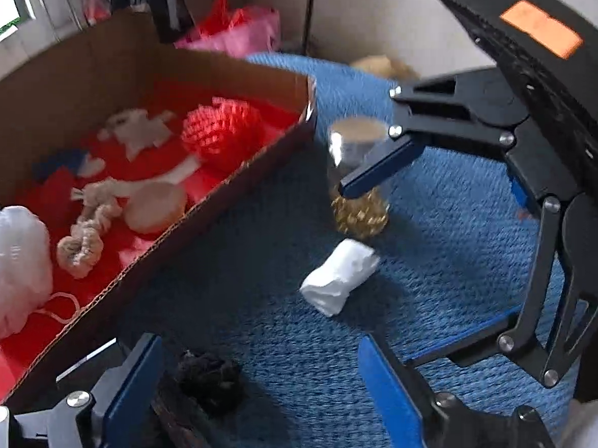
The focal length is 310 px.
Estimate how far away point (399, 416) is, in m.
0.071
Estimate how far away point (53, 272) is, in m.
0.220
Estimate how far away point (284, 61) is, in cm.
42.1
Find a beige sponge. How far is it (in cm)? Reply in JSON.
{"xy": [155, 208], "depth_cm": 23.9}
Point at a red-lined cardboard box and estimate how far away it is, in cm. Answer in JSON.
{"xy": [56, 96], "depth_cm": 27.8}
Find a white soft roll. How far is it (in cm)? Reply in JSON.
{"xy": [339, 276], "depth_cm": 18.3}
